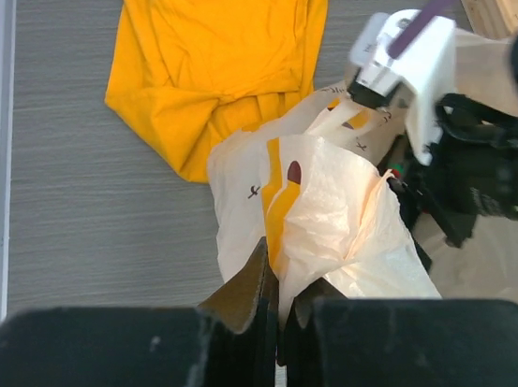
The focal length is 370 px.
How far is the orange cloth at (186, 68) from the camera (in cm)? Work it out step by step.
Actual size ≈ 23.0 cm
Opposite edges: (113, 60), (312, 84)
Size in pixels = sqrt((312 - 113)^2 + (84 - 60)^2) = 200 px
Depth = focal length * actual size / size in pixels = 370 * 23.0 / 200 = 42.5 cm
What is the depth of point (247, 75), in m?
0.415
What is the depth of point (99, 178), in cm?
39.3
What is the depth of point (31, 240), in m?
0.374
